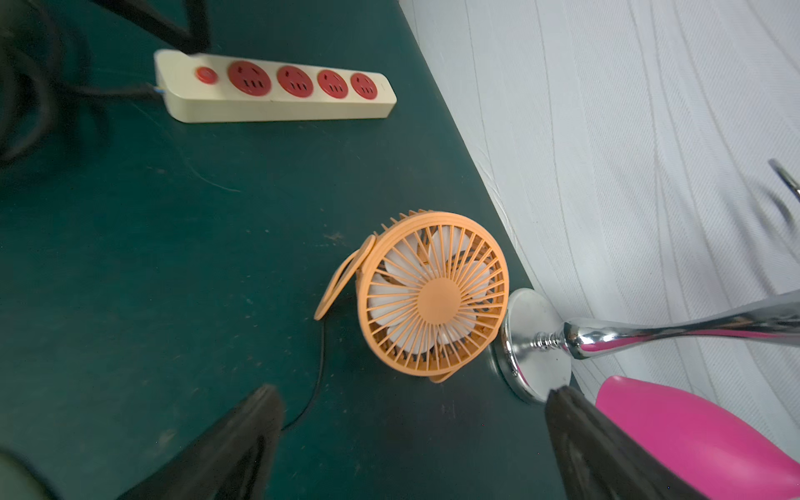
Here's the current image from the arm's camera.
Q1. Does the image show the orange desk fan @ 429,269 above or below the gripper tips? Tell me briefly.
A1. The orange desk fan @ 429,269 appears above the gripper tips in the image.

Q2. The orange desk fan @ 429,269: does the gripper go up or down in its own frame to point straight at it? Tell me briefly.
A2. Go down.

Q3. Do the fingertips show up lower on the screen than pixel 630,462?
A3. No.

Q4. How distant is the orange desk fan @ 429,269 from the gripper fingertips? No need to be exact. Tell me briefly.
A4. 0.15 metres.

